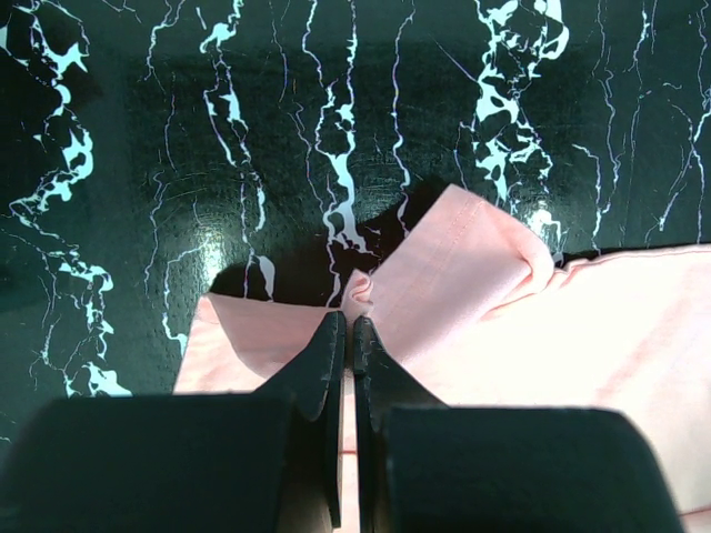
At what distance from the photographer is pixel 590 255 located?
29.7 centimetres

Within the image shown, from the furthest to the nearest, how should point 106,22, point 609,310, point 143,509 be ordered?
1. point 609,310
2. point 106,22
3. point 143,509

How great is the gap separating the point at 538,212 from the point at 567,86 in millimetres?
80

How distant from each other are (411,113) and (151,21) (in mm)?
153

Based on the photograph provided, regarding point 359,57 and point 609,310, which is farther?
point 609,310

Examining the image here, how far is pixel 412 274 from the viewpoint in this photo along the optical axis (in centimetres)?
26.5

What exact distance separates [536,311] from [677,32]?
195 mm

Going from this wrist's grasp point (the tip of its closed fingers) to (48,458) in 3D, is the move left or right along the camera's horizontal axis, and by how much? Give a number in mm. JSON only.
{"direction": "left", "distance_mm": 20}

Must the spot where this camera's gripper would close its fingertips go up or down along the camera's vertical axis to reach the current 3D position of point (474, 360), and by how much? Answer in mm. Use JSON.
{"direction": "down", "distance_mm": 43}

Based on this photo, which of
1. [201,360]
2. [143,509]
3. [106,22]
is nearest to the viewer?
[143,509]

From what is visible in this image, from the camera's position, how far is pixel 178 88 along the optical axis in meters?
0.24

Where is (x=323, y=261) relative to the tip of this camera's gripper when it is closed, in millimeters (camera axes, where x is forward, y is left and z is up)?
(126, 19, 25)

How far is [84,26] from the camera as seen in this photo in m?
0.23

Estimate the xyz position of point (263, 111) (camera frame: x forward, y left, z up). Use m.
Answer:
(0.250, 0.054, 0.092)

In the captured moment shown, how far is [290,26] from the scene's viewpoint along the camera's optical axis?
241 millimetres

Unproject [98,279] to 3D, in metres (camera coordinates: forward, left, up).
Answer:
(0.261, 0.157, -0.005)

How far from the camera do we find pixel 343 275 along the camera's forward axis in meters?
0.28

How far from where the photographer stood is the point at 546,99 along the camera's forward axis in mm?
268

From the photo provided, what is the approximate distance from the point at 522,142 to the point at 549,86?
0.122 ft

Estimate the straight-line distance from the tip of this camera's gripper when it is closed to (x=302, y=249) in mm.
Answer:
131

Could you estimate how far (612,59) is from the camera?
0.27 meters

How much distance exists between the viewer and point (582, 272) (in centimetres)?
29.1

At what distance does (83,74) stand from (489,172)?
241mm

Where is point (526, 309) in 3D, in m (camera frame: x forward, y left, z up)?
(0.292, -0.114, -0.026)

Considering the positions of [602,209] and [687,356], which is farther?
[687,356]

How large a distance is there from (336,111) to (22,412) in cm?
24.6

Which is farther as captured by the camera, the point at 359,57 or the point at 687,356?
the point at 687,356
